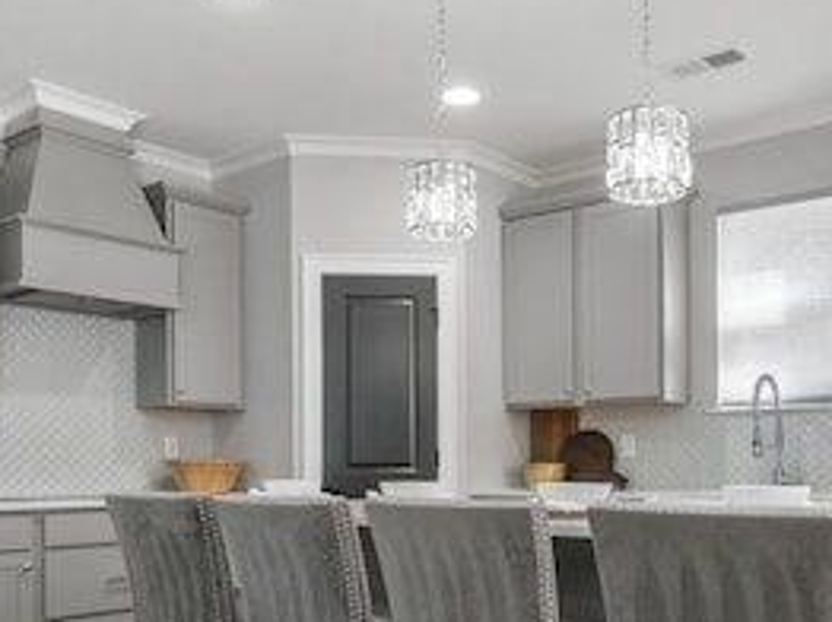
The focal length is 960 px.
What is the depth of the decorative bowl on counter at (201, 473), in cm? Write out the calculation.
Edge pixels: (168, 474), (244, 475)
True size ≈ 37.8 cm
Apparent size = √((244 - 168)² + (475 - 474)²) = 76 px
Depth = focal length × true size / apparent size = 960 × 37.8 / 76 = 477.5 cm
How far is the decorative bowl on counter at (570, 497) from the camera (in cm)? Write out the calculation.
Edge pixels: (533, 494), (616, 494)
True size ≈ 21.9 cm
Apparent size = 616 - 533 = 83 px
Depth = focal length × true size / apparent size = 960 × 21.9 / 83 = 253.3 cm
